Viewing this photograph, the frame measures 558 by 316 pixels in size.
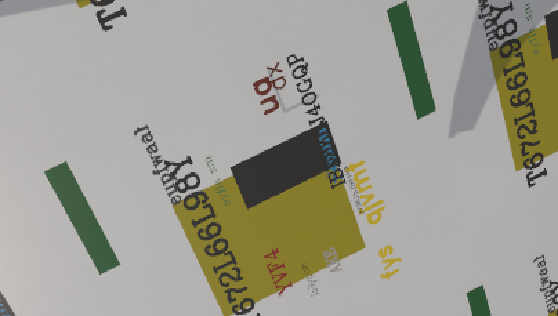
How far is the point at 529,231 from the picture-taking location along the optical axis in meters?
0.145

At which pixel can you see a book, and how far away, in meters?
(217, 210), 0.122 meters

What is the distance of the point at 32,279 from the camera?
0.115 meters

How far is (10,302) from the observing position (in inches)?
4.52

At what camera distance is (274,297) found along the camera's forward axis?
13.1 centimetres
